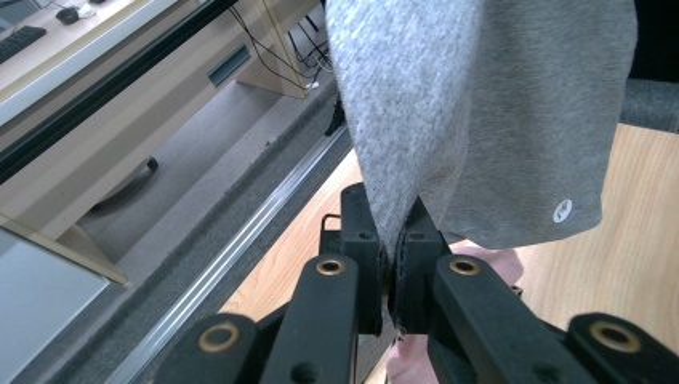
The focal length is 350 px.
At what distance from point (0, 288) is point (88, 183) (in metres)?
0.38

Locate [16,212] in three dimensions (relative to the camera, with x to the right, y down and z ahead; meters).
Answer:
(-0.966, 0.060, 1.030)

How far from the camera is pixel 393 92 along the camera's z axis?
76mm

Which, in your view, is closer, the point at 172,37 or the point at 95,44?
the point at 172,37

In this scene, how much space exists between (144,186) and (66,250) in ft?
1.86

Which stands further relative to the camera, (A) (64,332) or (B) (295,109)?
(B) (295,109)

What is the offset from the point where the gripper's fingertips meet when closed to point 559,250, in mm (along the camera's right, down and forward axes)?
(248, 61, 292)

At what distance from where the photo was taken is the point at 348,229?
3.35 inches

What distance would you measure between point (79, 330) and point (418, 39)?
62.94 inches

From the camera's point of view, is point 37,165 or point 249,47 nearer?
point 37,165

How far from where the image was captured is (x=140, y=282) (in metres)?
1.33

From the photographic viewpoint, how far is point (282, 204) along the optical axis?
4.493 ft

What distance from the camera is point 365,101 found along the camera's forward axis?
75 millimetres

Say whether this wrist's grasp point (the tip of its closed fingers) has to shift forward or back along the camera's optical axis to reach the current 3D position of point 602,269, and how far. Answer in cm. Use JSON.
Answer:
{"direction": "forward", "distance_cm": 26.8}

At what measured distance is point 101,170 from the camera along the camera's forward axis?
1.17m

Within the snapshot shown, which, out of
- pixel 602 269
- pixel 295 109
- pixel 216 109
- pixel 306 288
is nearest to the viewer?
pixel 306 288

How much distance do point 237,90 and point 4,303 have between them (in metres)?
1.36

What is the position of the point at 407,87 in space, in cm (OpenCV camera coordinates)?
(1.5, -2.3, 7.6)

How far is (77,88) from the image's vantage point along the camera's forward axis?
1.01 meters

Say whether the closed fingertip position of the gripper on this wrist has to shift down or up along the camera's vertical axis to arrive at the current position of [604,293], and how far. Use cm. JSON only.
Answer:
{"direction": "down", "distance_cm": 10.1}

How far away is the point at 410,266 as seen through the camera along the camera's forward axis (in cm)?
7.8

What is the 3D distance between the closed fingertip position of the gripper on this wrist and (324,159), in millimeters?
1351

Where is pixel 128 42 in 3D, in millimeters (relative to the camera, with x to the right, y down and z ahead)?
(-654, -464, 1067)

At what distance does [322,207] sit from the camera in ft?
1.80

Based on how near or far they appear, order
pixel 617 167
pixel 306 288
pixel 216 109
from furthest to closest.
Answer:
pixel 216 109
pixel 617 167
pixel 306 288

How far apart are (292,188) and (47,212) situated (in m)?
0.80

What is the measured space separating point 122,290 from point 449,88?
155.9 cm
